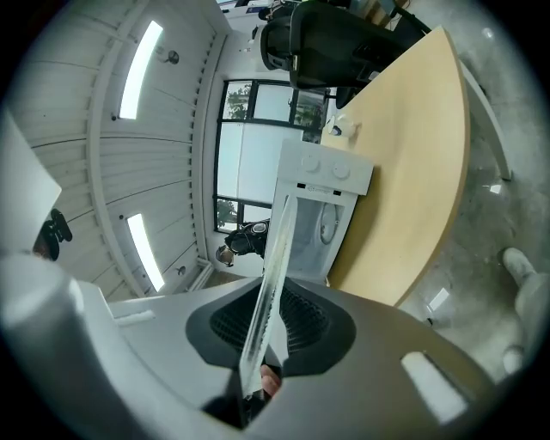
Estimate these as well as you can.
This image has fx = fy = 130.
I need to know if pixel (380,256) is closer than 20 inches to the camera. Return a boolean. True
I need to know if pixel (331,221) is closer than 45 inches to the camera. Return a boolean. True
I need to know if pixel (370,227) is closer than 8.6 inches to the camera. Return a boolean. False
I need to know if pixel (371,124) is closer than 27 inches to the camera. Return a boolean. True
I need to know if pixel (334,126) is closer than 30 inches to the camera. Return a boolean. True
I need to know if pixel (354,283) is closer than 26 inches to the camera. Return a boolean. True
